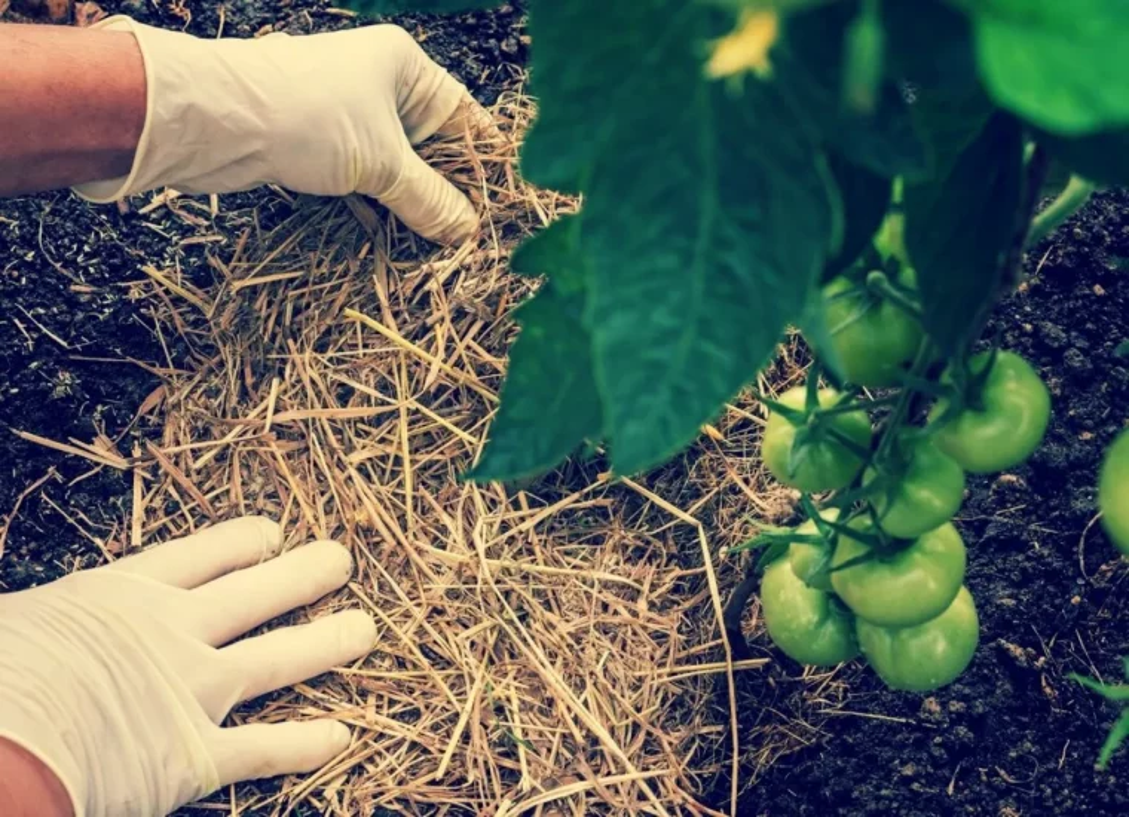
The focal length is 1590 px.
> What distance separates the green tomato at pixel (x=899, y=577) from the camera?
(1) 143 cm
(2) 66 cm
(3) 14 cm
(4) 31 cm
2
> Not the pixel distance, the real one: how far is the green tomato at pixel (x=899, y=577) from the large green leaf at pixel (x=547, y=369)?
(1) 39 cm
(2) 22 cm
2
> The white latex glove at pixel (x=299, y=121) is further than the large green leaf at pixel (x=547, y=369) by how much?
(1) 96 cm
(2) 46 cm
2
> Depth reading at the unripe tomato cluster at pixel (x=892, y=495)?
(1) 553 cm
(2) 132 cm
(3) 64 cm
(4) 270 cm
3
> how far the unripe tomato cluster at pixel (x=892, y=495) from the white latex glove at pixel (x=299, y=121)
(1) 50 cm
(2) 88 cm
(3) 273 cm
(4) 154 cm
1
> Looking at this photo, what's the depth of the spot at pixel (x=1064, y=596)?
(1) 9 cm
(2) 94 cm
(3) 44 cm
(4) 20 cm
2
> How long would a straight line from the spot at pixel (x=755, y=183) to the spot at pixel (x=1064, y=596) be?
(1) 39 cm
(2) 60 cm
2
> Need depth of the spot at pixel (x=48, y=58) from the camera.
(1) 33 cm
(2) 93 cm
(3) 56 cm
2
